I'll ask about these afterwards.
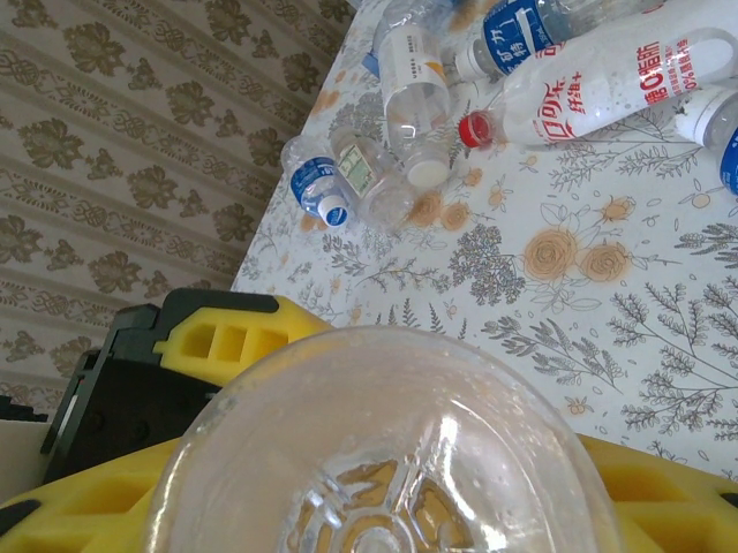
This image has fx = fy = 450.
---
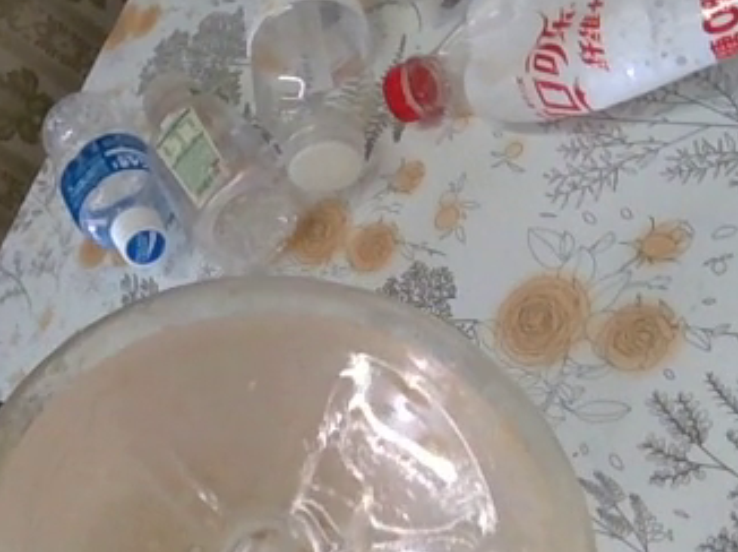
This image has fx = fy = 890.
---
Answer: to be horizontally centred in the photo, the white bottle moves right.
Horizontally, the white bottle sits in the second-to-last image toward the right.
